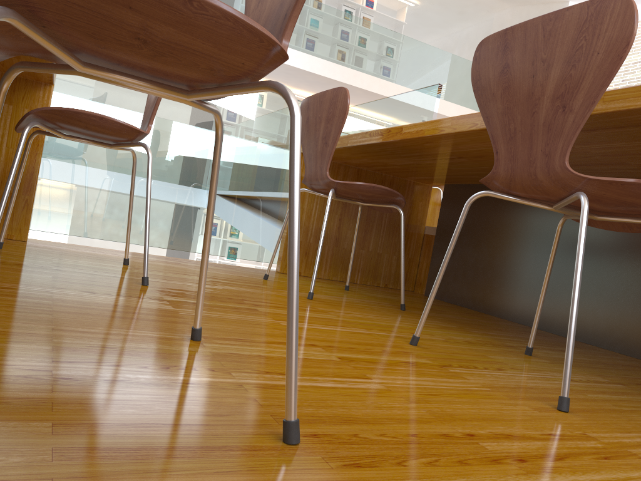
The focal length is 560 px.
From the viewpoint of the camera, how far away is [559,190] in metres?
1.04

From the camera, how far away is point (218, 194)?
2415 millimetres

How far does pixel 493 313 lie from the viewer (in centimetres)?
231

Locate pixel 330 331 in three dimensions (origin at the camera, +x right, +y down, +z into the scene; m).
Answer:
(0.02, 0.20, 1.24)

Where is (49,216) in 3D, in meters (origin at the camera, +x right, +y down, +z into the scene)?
(-1.02, -0.09, 2.09)

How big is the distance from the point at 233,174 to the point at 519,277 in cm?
128

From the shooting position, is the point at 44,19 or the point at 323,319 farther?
the point at 323,319

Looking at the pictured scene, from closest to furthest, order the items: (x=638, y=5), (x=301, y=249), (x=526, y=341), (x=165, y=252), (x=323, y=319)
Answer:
(x=323, y=319) < (x=526, y=341) < (x=301, y=249) < (x=638, y=5) < (x=165, y=252)

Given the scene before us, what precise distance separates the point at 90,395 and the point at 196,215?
1.83m

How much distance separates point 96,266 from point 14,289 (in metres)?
0.55

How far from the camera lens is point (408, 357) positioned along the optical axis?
43.1 inches

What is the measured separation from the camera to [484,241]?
242 centimetres

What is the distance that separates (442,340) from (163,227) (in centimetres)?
136

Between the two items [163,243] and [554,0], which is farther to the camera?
[554,0]

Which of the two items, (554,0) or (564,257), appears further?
(554,0)

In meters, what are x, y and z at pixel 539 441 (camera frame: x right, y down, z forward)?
(0.28, 0.26, 0.71)

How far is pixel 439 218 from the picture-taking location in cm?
272

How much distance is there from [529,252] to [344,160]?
0.89m

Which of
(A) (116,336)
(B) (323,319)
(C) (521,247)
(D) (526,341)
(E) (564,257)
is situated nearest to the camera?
(A) (116,336)

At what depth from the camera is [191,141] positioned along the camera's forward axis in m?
2.33

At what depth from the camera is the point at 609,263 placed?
1877 mm

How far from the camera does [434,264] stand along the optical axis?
2703 millimetres

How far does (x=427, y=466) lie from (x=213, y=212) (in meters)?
0.50
